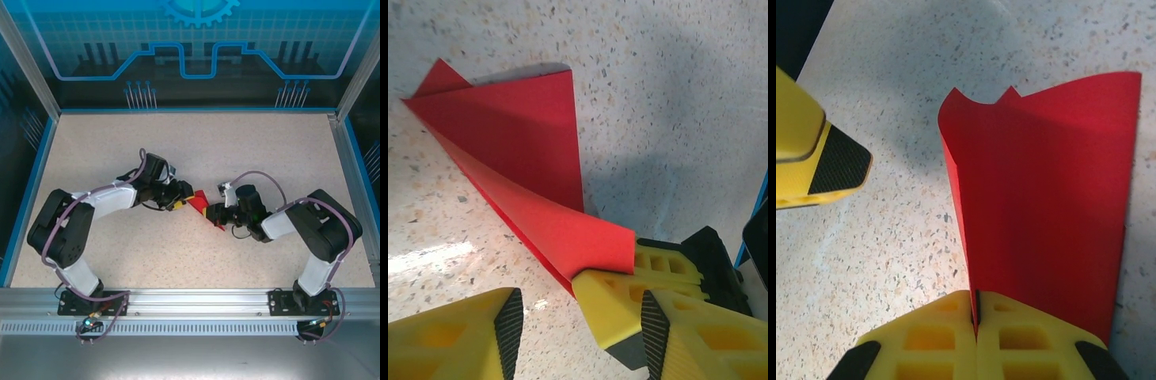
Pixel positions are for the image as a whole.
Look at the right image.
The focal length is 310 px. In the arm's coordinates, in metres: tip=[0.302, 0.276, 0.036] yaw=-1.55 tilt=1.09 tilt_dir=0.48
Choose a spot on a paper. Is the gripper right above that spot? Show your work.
Paper: at (1050, 198)
Going straight down, the gripper lands at: (1028, 314)
Offset right in the picture ~ 0.017 m
Offset up in the picture ~ 0.040 m
Picture right, in the arm's axes = (cos(yaw), sin(yaw)) = (cos(-1.55), sin(-1.55)) = (0.021, -1.000)
Picture up, in the arm's axes = (-sin(yaw), cos(yaw)) = (1.000, 0.021)
Move = offset right * picture right + offset up * picture up = 0.017 * (0.021, -1.000) + 0.040 * (1.000, 0.021) = (0.040, -0.016) m
Target = tip + move = (0.302, 0.276) + (0.040, -0.016) = (0.342, 0.260) m
Distance to move = sqrt(0.040**2 + (-0.016)**2) = 0.043 m
Lined up (within 0.02 m)? 0.043 >= 0.02, so no
